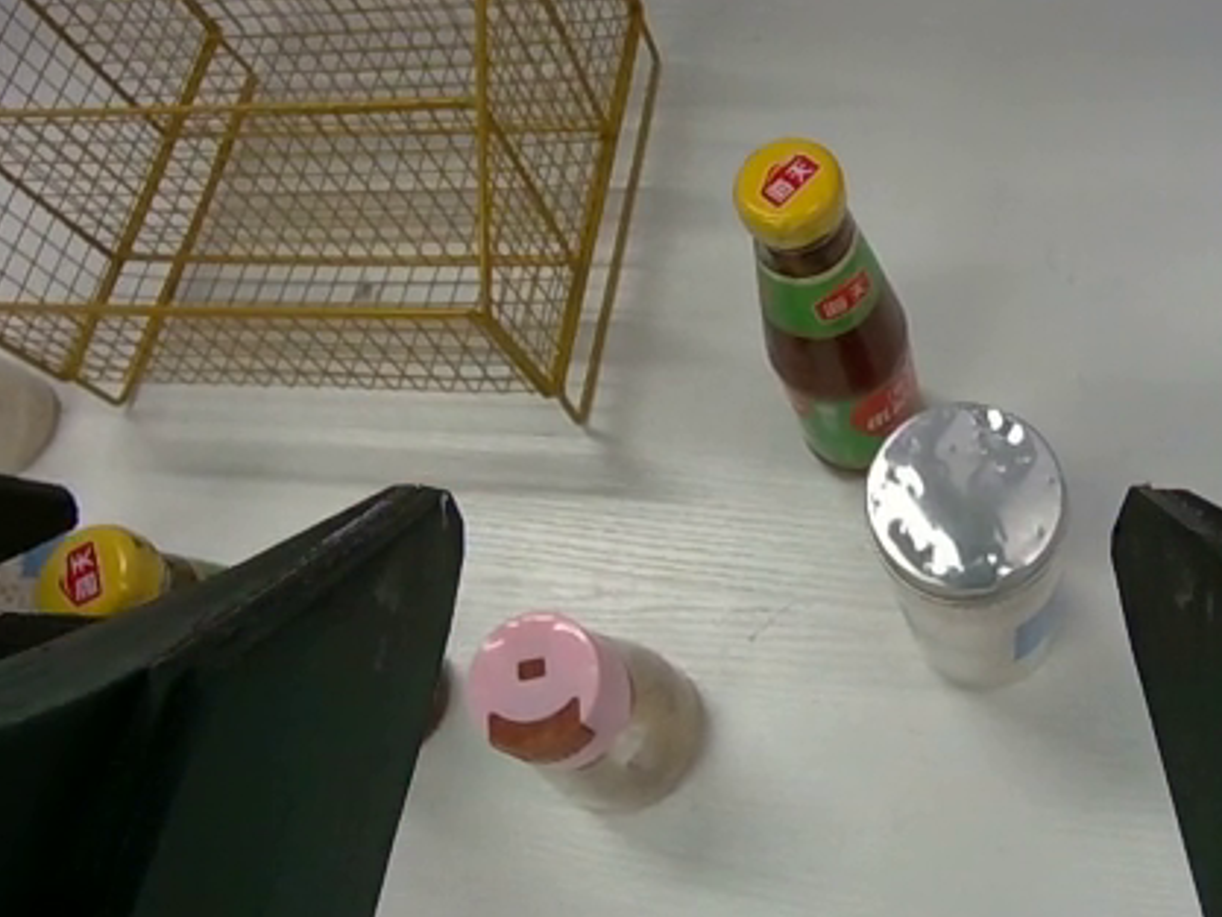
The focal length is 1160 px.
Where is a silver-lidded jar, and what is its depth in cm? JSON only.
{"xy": [962, 499], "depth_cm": 33.2}
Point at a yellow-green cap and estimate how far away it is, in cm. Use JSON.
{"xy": [786, 191], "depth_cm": 34.0}
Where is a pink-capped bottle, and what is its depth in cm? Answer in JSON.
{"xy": [593, 707], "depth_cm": 36.9}
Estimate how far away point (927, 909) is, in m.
0.417
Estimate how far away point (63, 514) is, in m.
0.350
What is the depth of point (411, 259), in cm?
58.6
